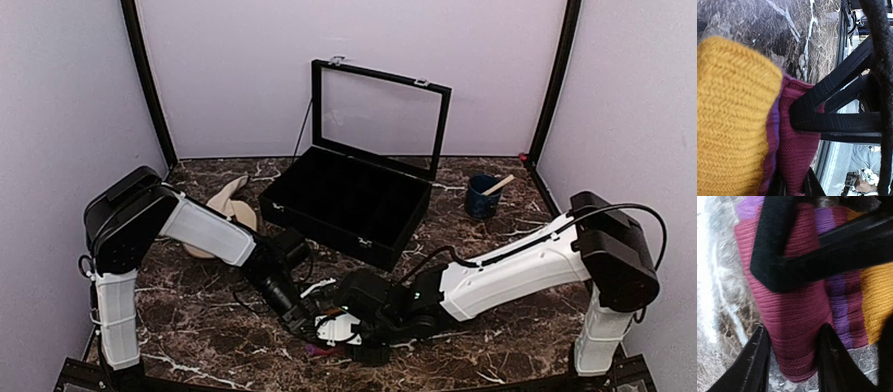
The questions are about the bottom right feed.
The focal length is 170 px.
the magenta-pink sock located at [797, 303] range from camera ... 2.8in.
